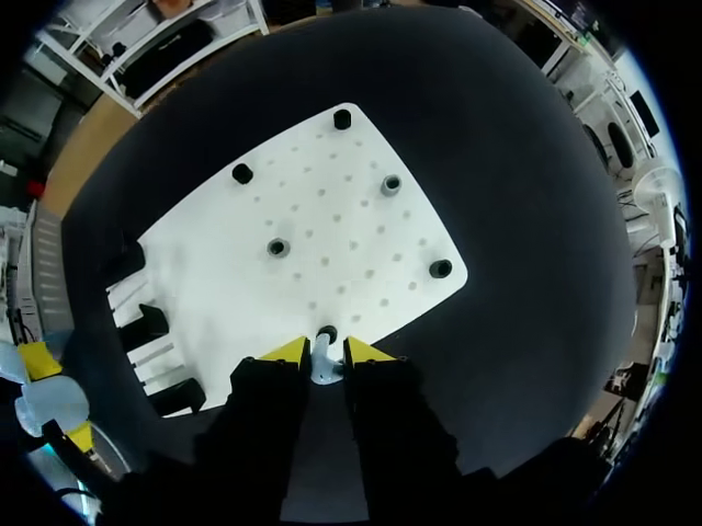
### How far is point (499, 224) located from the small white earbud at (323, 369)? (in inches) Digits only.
6.2

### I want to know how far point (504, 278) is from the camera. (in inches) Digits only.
5.5

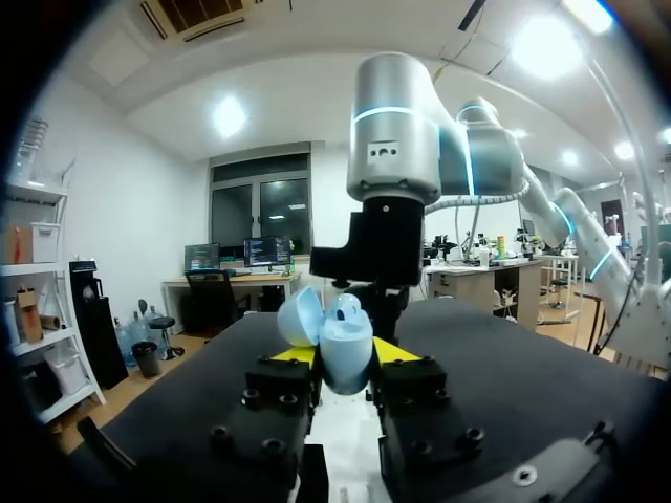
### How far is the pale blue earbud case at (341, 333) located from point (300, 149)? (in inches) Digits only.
123.4

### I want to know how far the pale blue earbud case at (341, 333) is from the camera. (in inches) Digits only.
3.8

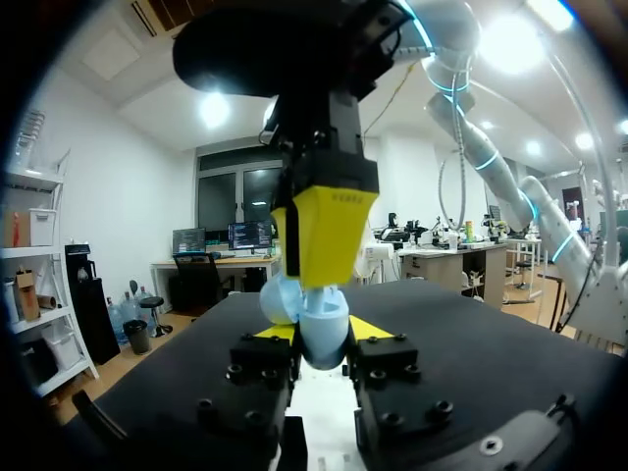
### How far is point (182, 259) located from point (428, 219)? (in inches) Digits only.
117.2

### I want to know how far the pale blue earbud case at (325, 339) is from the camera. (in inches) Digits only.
3.6

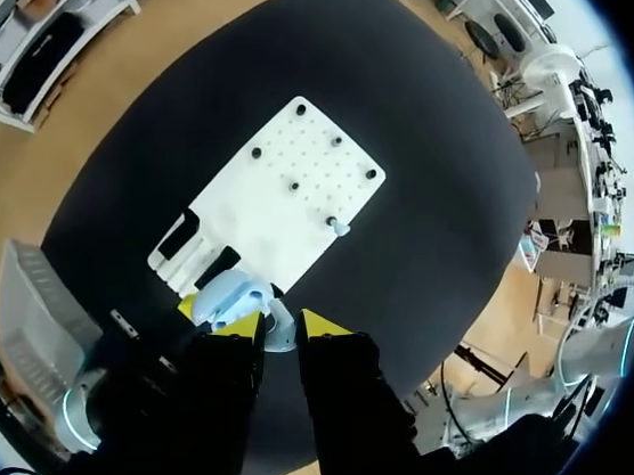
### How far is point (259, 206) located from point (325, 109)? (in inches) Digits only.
6.2

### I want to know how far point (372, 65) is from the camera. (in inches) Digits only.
11.8

